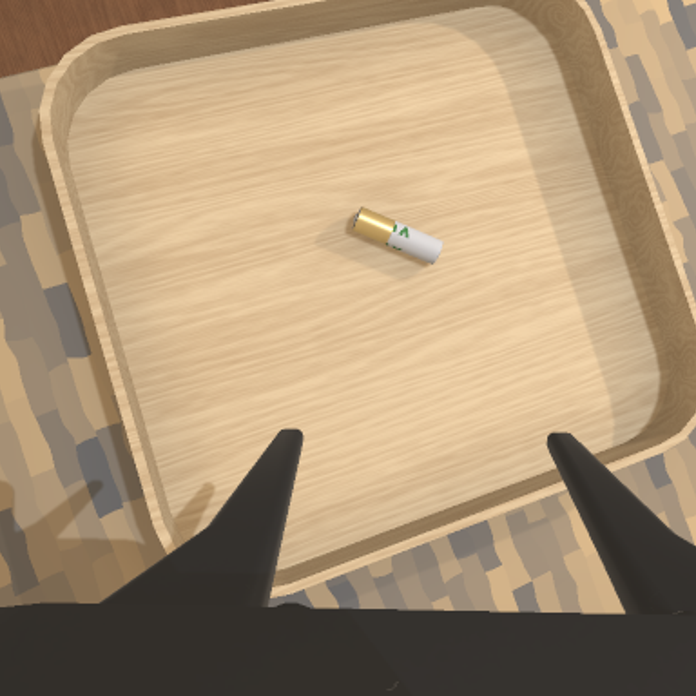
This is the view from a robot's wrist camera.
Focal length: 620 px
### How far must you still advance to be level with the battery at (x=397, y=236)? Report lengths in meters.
0.234

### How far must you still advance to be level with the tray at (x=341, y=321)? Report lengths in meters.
0.218

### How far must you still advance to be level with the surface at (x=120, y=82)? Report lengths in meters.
0.255

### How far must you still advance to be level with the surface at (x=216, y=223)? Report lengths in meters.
0.229

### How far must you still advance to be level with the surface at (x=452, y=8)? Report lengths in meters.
0.319

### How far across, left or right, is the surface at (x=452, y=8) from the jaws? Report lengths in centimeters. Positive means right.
+3.5

